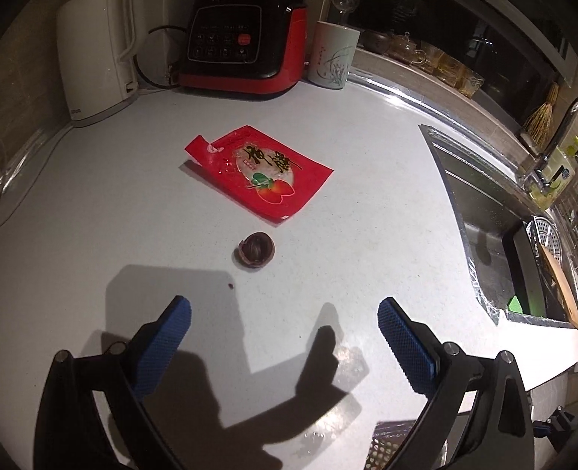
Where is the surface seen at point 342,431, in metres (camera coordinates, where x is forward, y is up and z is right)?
(0.104, -0.123, 0.035)

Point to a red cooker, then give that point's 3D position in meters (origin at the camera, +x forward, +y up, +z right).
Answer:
(243, 42), at (0.238, 0.272, -0.062)

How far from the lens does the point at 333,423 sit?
10.7 centimetres

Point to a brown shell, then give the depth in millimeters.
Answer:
(255, 250), 156 millimeters

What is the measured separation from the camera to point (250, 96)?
321mm

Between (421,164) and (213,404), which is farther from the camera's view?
(421,164)

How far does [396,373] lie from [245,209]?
0.568ft

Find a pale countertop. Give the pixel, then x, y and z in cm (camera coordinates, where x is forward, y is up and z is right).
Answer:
(363, 181), at (23.3, 5.7, 8.0)

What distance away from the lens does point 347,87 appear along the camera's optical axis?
415 mm

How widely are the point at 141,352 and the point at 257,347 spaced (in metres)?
0.081

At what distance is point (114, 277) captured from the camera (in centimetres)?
13.6

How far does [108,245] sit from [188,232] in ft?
0.242

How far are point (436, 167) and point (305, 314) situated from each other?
301mm

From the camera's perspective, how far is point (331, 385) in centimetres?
12.2

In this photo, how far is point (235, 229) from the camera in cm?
17.6

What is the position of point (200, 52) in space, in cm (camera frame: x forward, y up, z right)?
(25.5, 28.3, -13.4)

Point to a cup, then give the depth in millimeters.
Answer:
(333, 55), 324 millimeters

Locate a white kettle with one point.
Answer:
[96,57]

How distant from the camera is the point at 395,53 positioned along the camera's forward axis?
0.397m

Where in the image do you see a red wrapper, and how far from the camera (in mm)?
[258,172], 206 mm

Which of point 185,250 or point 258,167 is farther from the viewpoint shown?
point 258,167

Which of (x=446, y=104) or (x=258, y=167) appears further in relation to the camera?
(x=446, y=104)

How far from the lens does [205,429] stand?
9.4 cm
